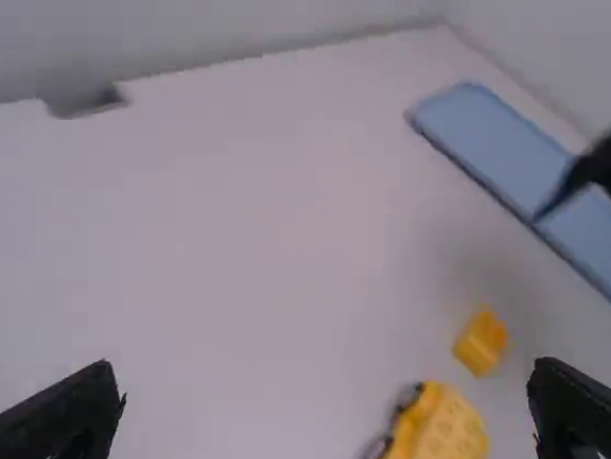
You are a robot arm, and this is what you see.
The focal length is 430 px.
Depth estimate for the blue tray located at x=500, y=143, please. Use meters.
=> roughly 0.636 meters
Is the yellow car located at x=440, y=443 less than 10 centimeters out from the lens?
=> no
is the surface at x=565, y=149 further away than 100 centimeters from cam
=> no
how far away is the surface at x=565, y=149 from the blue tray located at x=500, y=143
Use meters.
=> roughly 0.178 meters
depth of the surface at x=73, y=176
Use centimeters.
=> roughly 32.2 centimeters
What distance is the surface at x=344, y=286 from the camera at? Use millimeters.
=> roughly 354 millimeters
